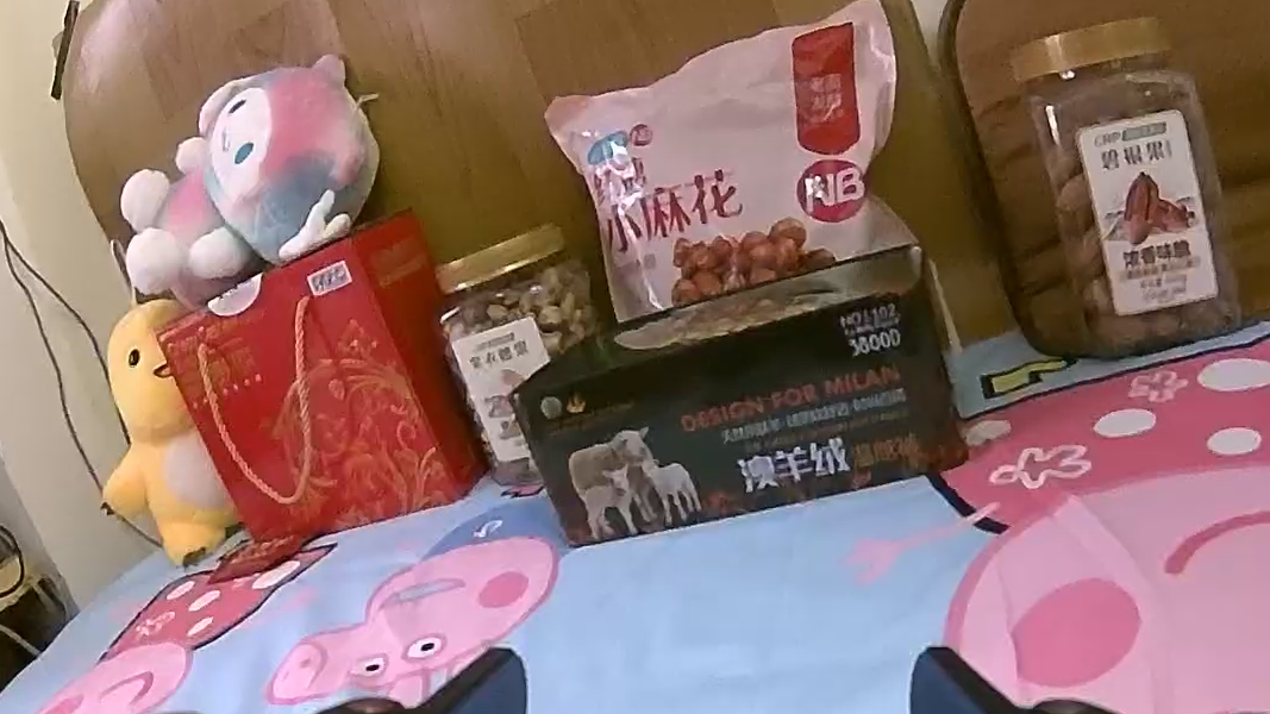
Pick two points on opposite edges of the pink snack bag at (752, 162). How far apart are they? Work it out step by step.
Real size ≈ 19.7 cm
Endpoints: (595, 214), (892, 117)
Size in pixels = √((892 − 595)² + (214 − 117)²) = 312 px
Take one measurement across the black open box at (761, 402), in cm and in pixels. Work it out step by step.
Real size ≈ 19.5 cm
Endpoints: (537, 467), (947, 349)
Size in pixels = √((947 − 537)² + (467 − 349)²) = 427 px
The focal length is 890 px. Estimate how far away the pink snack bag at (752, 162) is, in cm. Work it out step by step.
Distance = focal length × real size / size in pixels = 890 × 19.7 / 312 = 56.2 cm
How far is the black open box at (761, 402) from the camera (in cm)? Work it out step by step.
Distance = focal length × real size / size in pixels = 890 × 19.5 / 427 = 40.6 cm
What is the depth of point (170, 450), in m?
0.618
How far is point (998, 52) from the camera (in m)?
0.502
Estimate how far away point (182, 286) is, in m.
0.557
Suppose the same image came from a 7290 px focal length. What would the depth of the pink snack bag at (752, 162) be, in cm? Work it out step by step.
Distance = focal length × real size / size in pixels = 7290 × 19.7 / 312 = 460.3 cm
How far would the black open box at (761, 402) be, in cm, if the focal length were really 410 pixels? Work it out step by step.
Distance = focal length × real size / size in pixels = 410 × 19.5 / 427 = 18.7 cm
